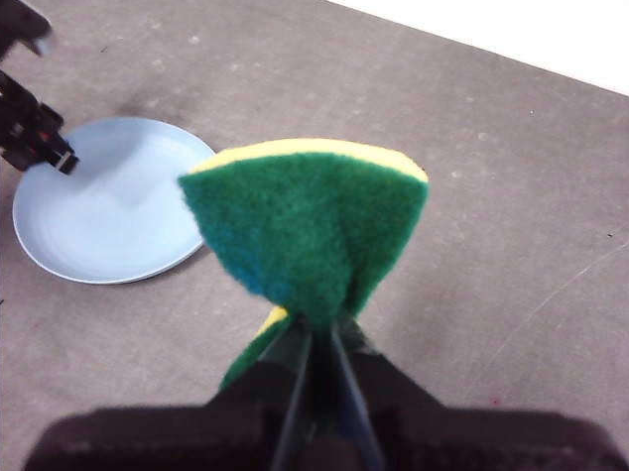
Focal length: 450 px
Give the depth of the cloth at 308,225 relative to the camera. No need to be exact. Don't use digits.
Twelve centimetres
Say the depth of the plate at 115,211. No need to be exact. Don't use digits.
Forty-seven centimetres
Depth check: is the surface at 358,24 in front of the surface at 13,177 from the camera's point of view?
No
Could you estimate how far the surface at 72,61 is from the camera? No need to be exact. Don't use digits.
Sixty centimetres
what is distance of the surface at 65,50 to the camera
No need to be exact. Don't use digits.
Sixty-one centimetres
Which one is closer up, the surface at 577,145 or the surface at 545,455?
The surface at 545,455
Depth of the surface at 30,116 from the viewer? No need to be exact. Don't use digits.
Forty-two centimetres
